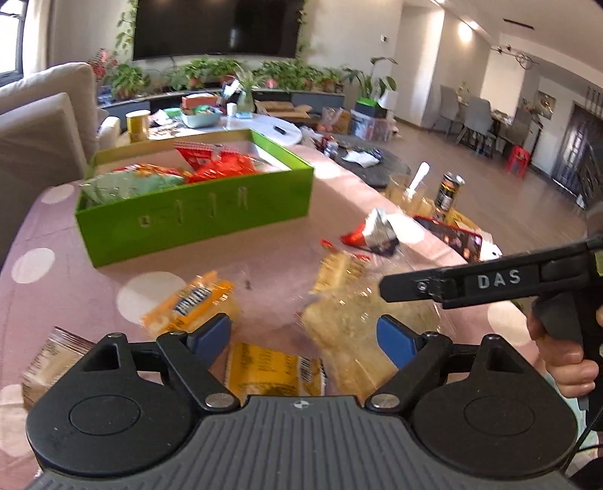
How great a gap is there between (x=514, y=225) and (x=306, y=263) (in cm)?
257.7

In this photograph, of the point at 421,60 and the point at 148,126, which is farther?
the point at 421,60

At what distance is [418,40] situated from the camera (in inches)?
119.88

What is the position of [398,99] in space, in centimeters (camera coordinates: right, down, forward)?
(148.6, -234.6, 368.6)

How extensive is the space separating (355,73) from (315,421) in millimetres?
3374

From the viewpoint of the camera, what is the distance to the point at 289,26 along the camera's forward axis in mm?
2124

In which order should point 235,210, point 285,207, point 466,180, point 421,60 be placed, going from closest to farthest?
point 235,210, point 285,207, point 466,180, point 421,60

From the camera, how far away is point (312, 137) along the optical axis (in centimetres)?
119.1

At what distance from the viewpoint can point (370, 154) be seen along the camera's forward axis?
1167 mm

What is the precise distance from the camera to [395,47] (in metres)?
2.826

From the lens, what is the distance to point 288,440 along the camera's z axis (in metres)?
0.048

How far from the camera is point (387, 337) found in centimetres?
12.2

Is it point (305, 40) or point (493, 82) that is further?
point (493, 82)

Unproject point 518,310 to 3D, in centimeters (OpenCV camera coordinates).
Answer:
(26.5, 7.0, 26.6)

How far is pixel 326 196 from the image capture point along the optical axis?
421mm

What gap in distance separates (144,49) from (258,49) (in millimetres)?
1078

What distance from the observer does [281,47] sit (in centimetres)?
225.0

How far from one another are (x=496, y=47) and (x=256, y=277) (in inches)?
242.97

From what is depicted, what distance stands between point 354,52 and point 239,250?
132.16 inches

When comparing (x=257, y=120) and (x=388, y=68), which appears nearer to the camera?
(x=257, y=120)

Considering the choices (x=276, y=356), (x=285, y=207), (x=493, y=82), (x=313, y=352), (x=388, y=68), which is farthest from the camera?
(x=493, y=82)

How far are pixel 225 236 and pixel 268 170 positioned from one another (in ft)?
0.304

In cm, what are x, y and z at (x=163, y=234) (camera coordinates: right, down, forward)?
(-14.5, -2.0, 27.3)
